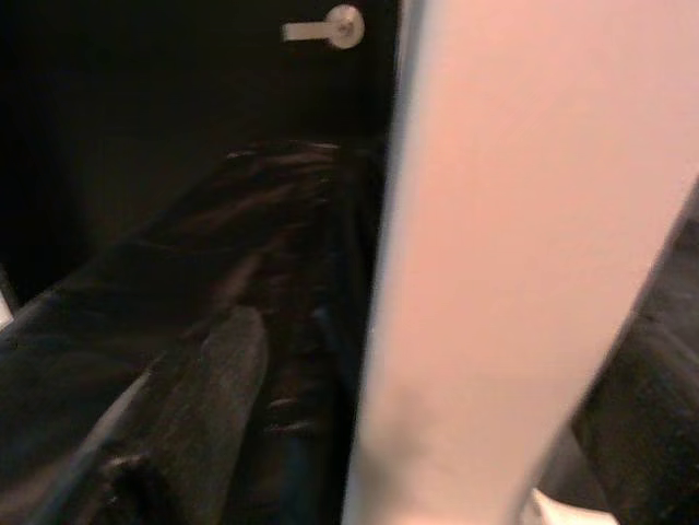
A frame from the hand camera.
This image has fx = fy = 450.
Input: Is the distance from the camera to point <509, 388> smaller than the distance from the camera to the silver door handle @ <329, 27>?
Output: yep
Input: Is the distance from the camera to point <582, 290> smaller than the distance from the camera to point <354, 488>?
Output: yep
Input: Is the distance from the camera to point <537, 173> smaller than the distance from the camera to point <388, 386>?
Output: yep
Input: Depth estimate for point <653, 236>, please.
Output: about 2.4 inches
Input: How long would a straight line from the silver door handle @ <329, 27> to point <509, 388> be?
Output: about 26.1 inches
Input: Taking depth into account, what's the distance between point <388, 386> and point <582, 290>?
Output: about 1.5 inches
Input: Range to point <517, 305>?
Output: about 2.7 inches
